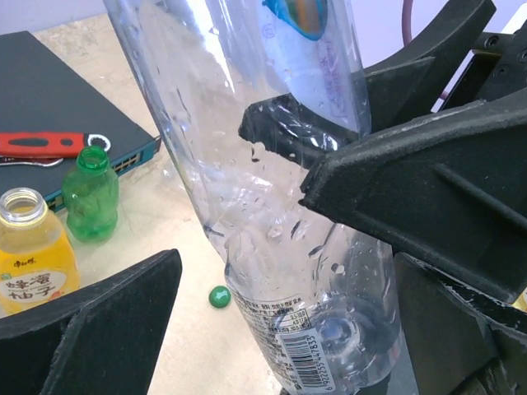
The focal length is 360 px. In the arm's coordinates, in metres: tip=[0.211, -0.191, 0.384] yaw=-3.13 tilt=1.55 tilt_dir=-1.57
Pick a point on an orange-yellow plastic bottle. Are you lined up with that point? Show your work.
Orange-yellow plastic bottle: at (34, 275)
Going straight down, the gripper lands at: (285, 257)
Gap right in the picture ≈ -0.150 m
Gap up in the picture ≈ 0.074 m, after correcting for the viewing angle (in raw pixels, the point is below the landing spot)
Picture right, in the arm's axes = (cos(yaw), sin(yaw)) = (cos(-3.13), sin(-3.13)) = (-1.000, -0.012)
Picture up, in the arm's axes = (-sin(yaw), cos(yaw)) = (0.012, -1.000)
Move = gap right · picture right + gap up · picture up = -0.150 · (-1.000, -0.012) + 0.074 · (0.012, -1.000) = (0.151, -0.072) m
New position = tip + move = (0.211, -0.191) + (0.151, -0.072) = (0.362, -0.263) m
Length of the move = √(0.151² + (-0.072)²) = 0.167 m
Lined up (within 0.02 m)? 0.167 ≥ 0.02, so no
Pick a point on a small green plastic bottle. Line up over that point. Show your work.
Small green plastic bottle: at (90, 181)
Going straight down, the gripper lands at: (285, 257)
Gap right in the picture ≈ -0.146 m
Gap up in the picture ≈ 0.191 m
Picture right, in the arm's axes = (cos(yaw), sin(yaw)) = (cos(-3.13), sin(-3.13)) = (-1.000, -0.012)
Picture up, in the arm's axes = (-sin(yaw), cos(yaw)) = (0.012, -1.000)
Move = gap right · picture right + gap up · picture up = -0.146 · (-1.000, -0.012) + 0.191 · (0.012, -1.000) = (0.148, -0.189) m
New position = tip + move = (0.211, -0.191) + (0.148, -0.189) = (0.359, -0.380) m
Length of the move = √(0.148² + (-0.189)²) = 0.240 m
Lined up already (within 0.02 m)? 0.240 ≥ 0.02, so no
